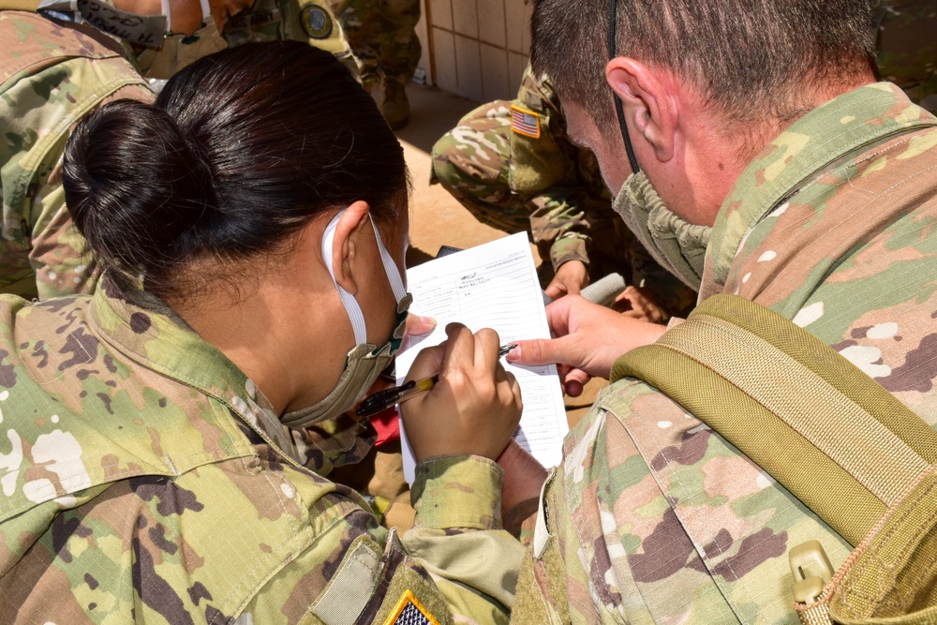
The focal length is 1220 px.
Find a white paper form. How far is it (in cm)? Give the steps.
Pixel: (499, 309)
Endpoints: (460, 253), (550, 465)
Apparent size = sqrt((550 - 460)**2 + (465 - 253)**2) = 230 px
Physical size ~ 21.4 cm
Depth = focal length * physical size / apparent size = 1220 * 21.4 / 230 = 113.5 cm
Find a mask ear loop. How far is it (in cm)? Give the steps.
Pixel: (349, 296)
Endpoints: (343, 210), (366, 342)
Apparent size = sqrt((366 - 343)**2 + (342 - 210)**2) = 134 px
Physical size ~ 9.8 cm
Depth = focal length * physical size / apparent size = 1220 * 9.8 / 134 = 89.2 cm
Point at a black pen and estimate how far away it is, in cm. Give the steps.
Pixel: (406, 390)
Endpoints: (355, 412), (516, 345)
Apparent size = sqrt((516 - 355)**2 + (412 - 345)**2) = 174 px
Physical size ~ 13.9 cm
Depth = focal length * physical size / apparent size = 1220 * 13.9 / 174 = 97.5 cm
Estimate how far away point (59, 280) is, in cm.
106.9
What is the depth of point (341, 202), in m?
0.847
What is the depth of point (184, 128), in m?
0.799
